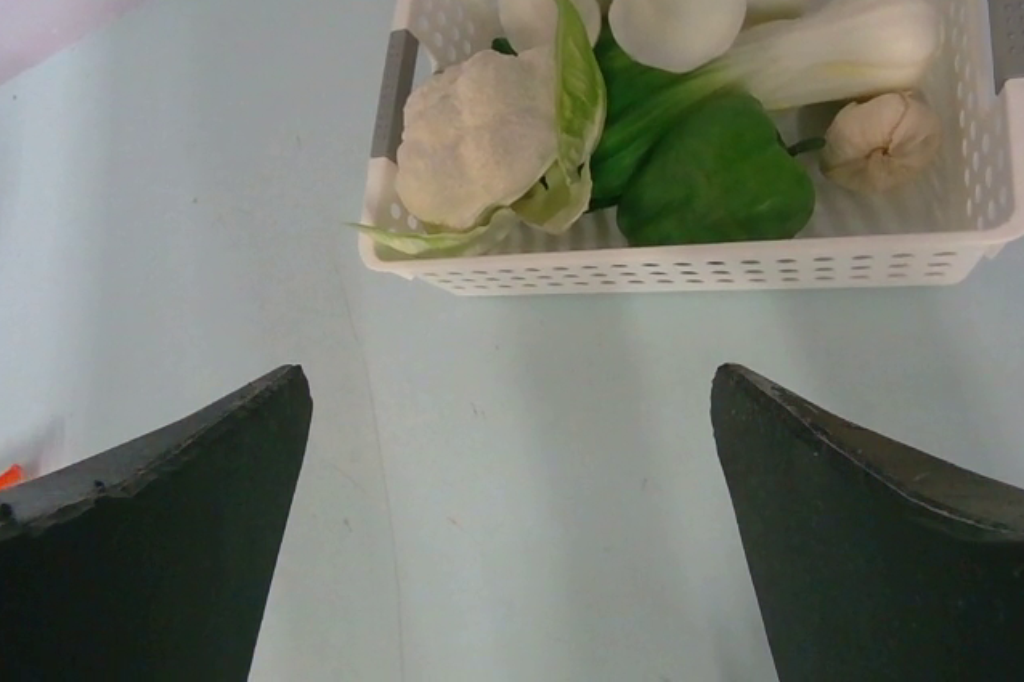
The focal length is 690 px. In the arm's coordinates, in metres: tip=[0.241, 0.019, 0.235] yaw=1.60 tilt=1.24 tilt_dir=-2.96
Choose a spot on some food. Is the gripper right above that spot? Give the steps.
Food: pixel (881, 151)
Going straight down, the gripper lands at: (698, 465)
Gap right in the image ≈ 0.100 m
Gap up in the image ≈ 0.128 m
Image right, in the arm's axes = (cos(yaw), sin(yaw)) = (cos(1.60), sin(1.60)) = (-0.029, 1.000)
Image up, in the arm's axes = (-sin(yaw), cos(yaw)) = (-1.000, -0.029)
Move = gap right × image right + gap up × image up = 0.100 × (-0.029, 1.000) + 0.128 × (-1.000, -0.029) = (-0.131, 0.096) m
Goal = tip + move = (0.241, 0.019) + (-0.131, 0.096) = (0.110, 0.115) m
Length of the move = √((-0.131)² + 0.096²) = 0.162 m
Lined up (within 0.02 m)? 0.162 ≥ 0.02, so no
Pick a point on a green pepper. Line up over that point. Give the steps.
Green pepper: pixel (719, 188)
Going straight down, the gripper lands at: (698, 465)
Gap right in the image ≈ 0.032 m
Gap up in the image ≈ 0.109 m
Image right, in the arm's axes = (cos(yaw), sin(yaw)) = (cos(1.60), sin(1.60)) = (-0.029, 1.000)
Image up, in the arm's axes = (-sin(yaw), cos(yaw)) = (-1.000, -0.029)
Move = gap right × image right + gap up × image up = 0.032 × (-0.029, 1.000) + 0.109 × (-1.000, -0.029) = (-0.110, 0.029) m
Goal = tip + move = (0.241, 0.019) + (-0.110, 0.029) = (0.131, 0.048) m
Length of the move = √((-0.110)² + 0.029²) = 0.114 m
Lined up already (within 0.02 m)? 0.114 ≥ 0.02, so no
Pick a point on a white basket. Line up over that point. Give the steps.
White basket: pixel (909, 239)
Going straight down, the gripper lands at: (698, 465)
Gap right in the image ≈ 0.099 m
Gap up in the image ≈ 0.074 m
Image right, in the arm's axes = (cos(yaw), sin(yaw)) = (cos(1.60), sin(1.60)) = (-0.029, 1.000)
Image up, in the arm's axes = (-sin(yaw), cos(yaw)) = (-1.000, -0.029)
Move = gap right × image right + gap up × image up = 0.099 × (-0.029, 1.000) + 0.074 × (-1.000, -0.029) = (-0.077, 0.097) m
Goal = tip + move = (0.241, 0.019) + (-0.077, 0.097) = (0.164, 0.116) m
Length of the move = √((-0.077)² + 0.097²) = 0.124 m
Lined up already (within 0.02 m)? 0.124 ≥ 0.02, so no
